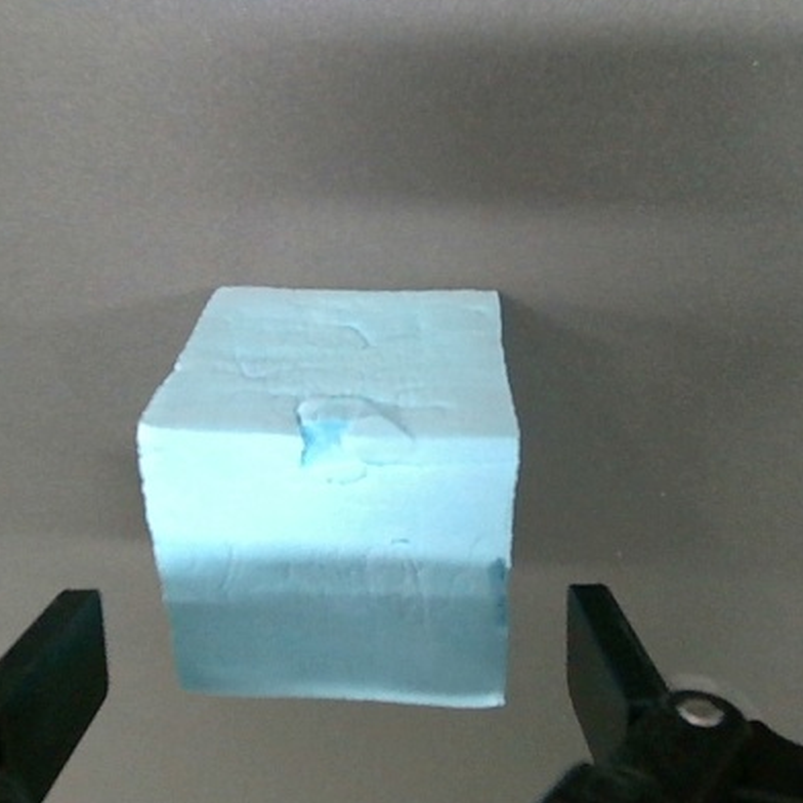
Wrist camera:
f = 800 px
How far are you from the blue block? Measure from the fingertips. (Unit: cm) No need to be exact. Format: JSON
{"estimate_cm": 6}
